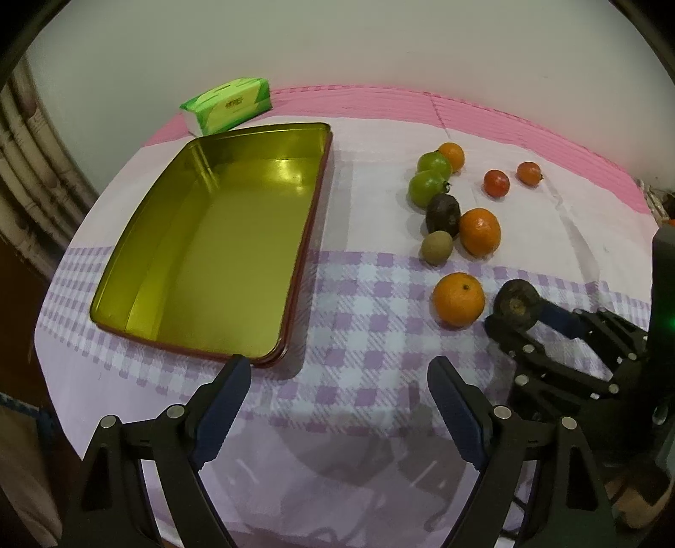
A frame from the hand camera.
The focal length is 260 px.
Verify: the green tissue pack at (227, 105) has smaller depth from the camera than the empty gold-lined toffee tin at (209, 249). no
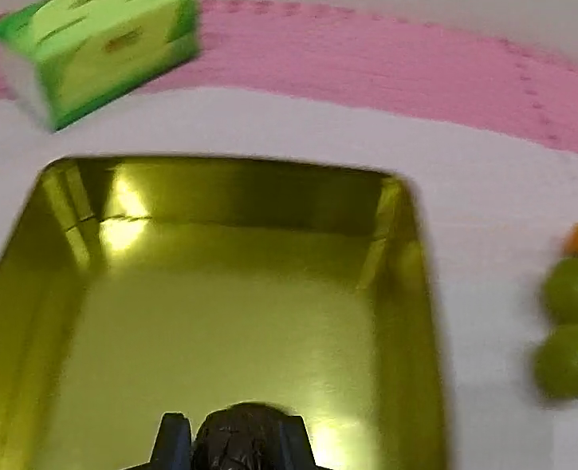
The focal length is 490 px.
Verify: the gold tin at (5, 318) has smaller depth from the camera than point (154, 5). yes
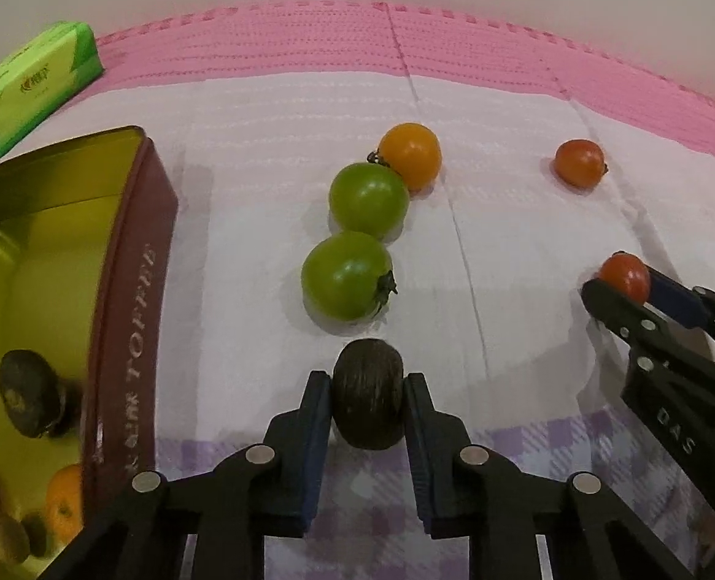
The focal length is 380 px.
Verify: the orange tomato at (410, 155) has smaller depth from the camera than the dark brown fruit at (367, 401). no
